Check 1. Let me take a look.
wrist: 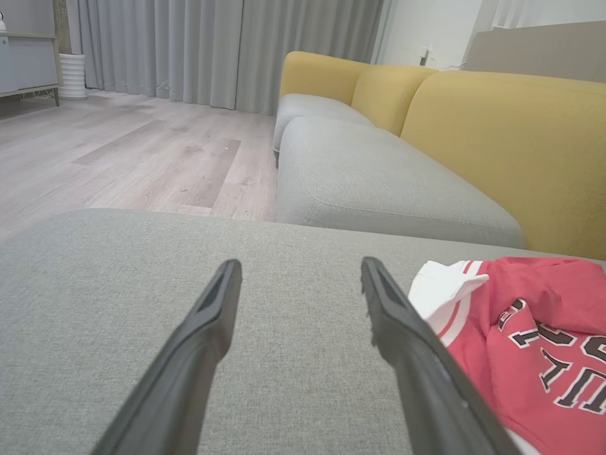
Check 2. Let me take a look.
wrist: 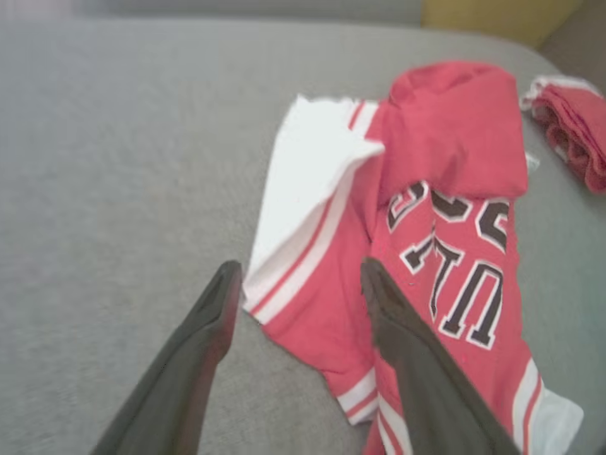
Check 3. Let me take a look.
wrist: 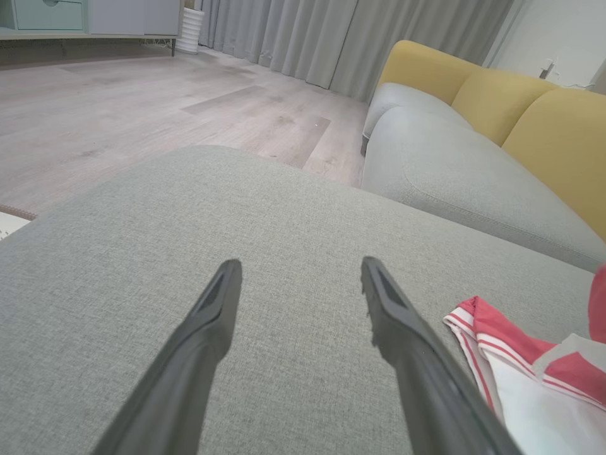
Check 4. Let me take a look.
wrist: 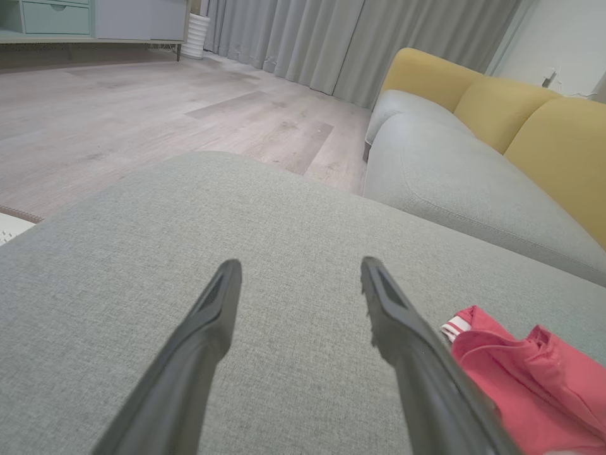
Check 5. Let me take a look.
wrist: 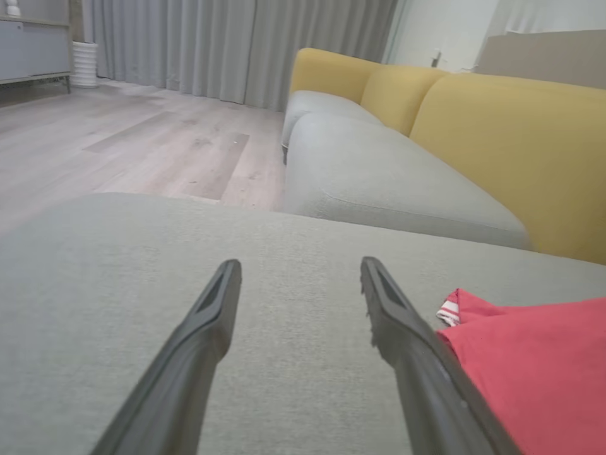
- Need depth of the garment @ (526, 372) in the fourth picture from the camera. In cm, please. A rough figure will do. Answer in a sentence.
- The camera depth at the garment @ (526, 372) in the fourth picture is 19cm.
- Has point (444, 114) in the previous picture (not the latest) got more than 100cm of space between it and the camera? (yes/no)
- Yes
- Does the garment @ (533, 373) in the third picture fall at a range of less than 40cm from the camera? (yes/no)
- Yes
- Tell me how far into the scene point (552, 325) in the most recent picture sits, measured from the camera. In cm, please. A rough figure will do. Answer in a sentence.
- The distance between the lens and point (552, 325) in the most recent picture is 25cm.
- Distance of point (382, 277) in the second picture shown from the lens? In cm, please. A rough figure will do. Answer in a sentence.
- Looking through the camera, point (382, 277) in the second picture shown is about 9cm away.
